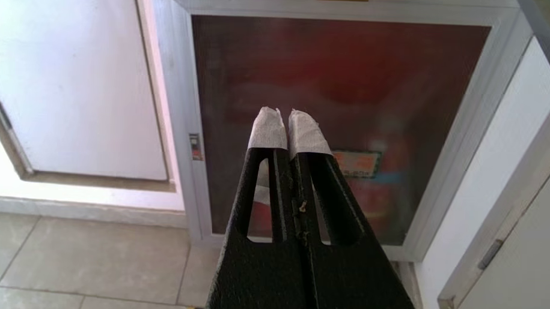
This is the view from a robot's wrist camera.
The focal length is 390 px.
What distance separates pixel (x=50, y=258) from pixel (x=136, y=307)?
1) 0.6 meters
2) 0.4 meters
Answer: 2
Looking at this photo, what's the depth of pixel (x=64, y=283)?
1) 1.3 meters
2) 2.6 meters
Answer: 1
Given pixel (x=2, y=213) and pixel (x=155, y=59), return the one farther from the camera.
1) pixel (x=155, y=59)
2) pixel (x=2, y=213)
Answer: 2
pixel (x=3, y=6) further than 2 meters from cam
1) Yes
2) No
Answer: 2
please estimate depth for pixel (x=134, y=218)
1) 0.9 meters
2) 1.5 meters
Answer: 2
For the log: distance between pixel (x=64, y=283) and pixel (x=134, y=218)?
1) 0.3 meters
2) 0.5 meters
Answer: 1
